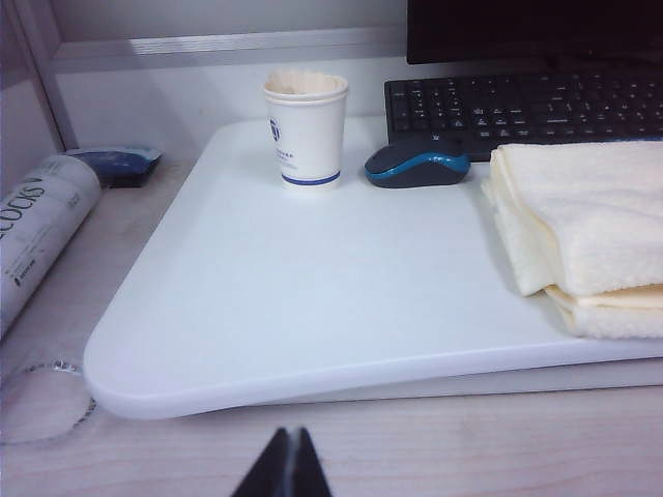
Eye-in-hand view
The image puts the spot at (601, 144) at a depth of 15 inches.
Between the spot at (88, 98) and the spot at (601, 144), the distance is 25 inches.
The spot at (211, 194) sits 18 inches from the camera.
The segment joining the spot at (447, 308) and the spot at (116, 33) has a length of 22 inches.
The distance between the lens and the spot at (447, 308) is 12 inches.
In the real scene, the spot at (368, 194) and the spot at (211, 194) are separated by 6 inches, point to point.
The depth of the spot at (116, 33) is 24 inches.
